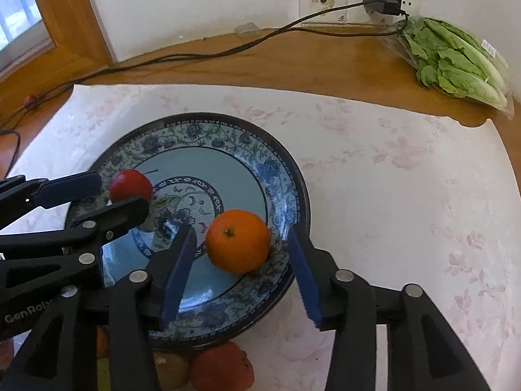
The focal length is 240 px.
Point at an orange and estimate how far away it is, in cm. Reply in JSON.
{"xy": [239, 242], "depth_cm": 11.7}
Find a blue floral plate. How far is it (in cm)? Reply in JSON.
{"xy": [203, 131], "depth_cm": 19.7}
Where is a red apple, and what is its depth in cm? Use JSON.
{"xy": [130, 185], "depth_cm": 14.7}
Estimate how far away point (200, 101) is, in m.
0.250
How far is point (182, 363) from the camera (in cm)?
9.1
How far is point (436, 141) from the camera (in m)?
0.178
